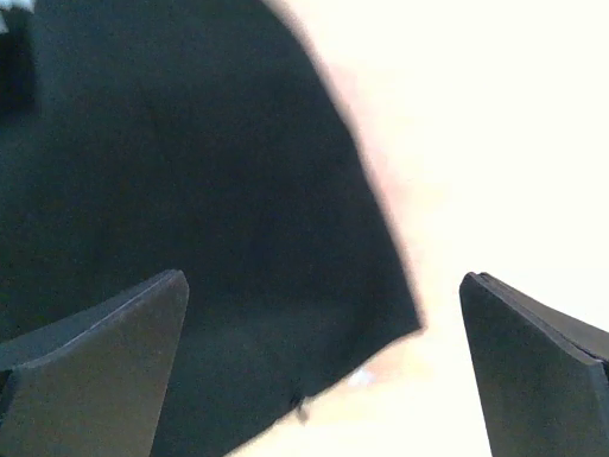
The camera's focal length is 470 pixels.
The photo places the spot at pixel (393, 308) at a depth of 23.4 cm.
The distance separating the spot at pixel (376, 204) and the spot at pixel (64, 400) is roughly 19.6 cm.
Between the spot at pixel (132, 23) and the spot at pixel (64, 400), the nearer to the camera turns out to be the spot at pixel (64, 400).
